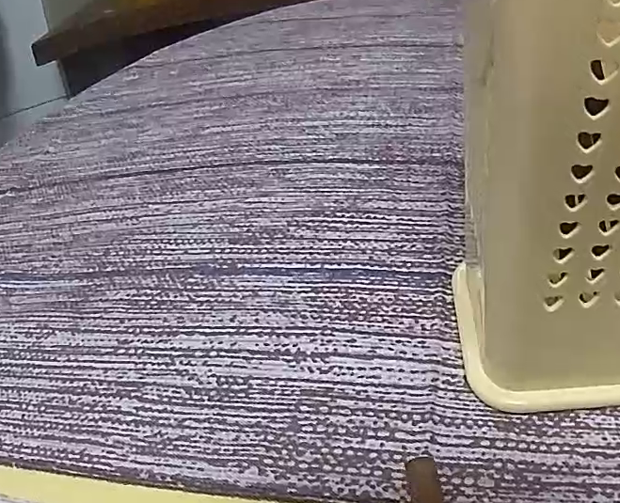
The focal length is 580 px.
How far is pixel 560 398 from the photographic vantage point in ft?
0.450

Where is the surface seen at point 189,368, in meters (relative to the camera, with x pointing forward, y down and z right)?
(0.173, 0.034, -0.038)

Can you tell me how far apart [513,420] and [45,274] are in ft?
0.640

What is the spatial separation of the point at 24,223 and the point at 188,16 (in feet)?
1.686

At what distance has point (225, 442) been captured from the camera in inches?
5.88

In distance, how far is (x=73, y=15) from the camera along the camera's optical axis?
0.808 meters

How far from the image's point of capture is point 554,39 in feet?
0.267

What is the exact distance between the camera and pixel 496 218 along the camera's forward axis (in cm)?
11.3

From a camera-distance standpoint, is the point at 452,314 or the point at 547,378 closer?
the point at 547,378

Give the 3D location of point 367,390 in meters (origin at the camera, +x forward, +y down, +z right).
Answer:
(0.155, 0.038, 0.016)

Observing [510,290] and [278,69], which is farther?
[278,69]

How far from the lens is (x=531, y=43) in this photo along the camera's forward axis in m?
0.084

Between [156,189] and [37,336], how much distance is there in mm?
92

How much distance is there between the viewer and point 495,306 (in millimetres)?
128

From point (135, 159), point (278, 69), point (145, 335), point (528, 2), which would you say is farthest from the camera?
point (278, 69)

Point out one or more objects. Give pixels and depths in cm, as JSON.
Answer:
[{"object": "worktop", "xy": [166, 303], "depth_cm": 19.9}]

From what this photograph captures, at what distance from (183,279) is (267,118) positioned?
128mm

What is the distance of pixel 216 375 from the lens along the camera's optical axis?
0.169 metres
